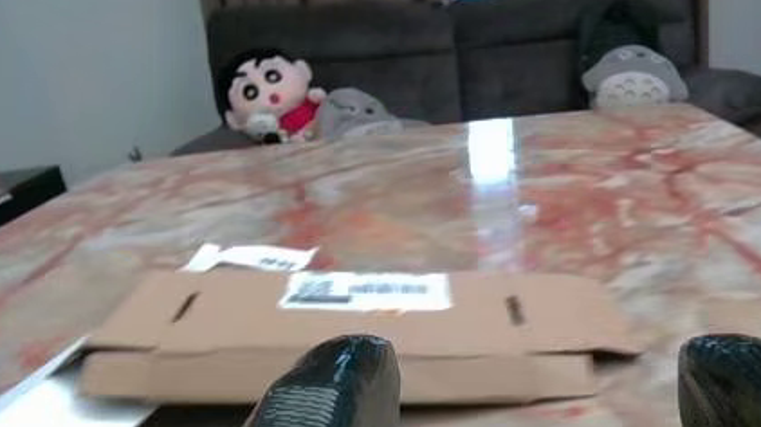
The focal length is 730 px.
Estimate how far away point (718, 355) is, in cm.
9.1
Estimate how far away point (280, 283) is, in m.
0.440
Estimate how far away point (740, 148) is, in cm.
78.7
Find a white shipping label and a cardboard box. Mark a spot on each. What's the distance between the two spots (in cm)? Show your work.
White shipping label: pixel (316, 290), depth ~ 43.1 cm
Cardboard box: pixel (211, 336), depth ~ 36.2 cm
Gap across the image ~ 4.3 cm
Depth gap = 43.1 - 36.2 = 6.9 cm
Total distance = sqrt(gap across the image**2 + depth gap**2) = sqrt(4.3**2 + 6.9**2) = 8.1 cm
